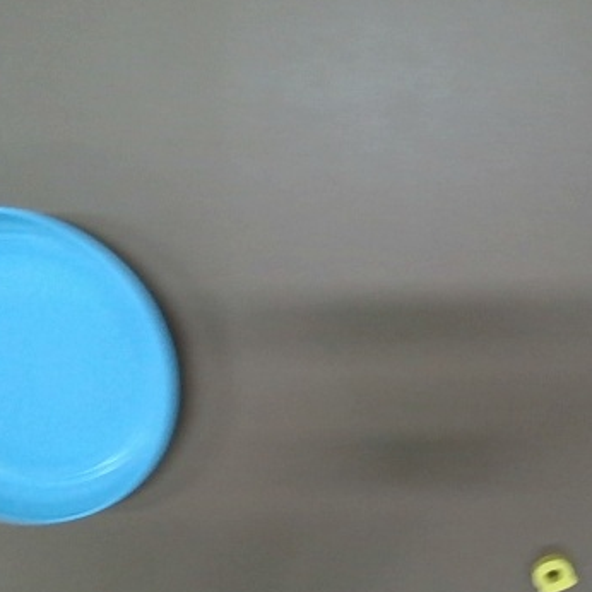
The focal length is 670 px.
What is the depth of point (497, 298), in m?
0.401
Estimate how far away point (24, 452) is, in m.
0.426
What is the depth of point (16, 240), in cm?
39.0
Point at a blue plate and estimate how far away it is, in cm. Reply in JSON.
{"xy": [11, 358], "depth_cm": 41.1}
